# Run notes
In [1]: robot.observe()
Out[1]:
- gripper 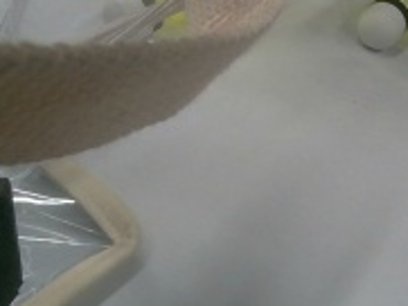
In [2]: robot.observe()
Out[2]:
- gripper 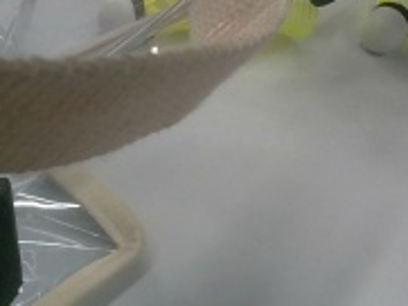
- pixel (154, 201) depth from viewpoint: 19 cm
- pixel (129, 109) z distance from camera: 6 cm
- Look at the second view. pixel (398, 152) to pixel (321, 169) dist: 5 cm
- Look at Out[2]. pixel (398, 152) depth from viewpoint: 24 cm
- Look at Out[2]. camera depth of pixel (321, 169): 22 cm
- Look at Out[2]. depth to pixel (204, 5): 12 cm
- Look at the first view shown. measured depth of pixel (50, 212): 16 cm
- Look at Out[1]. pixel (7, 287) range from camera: 8 cm
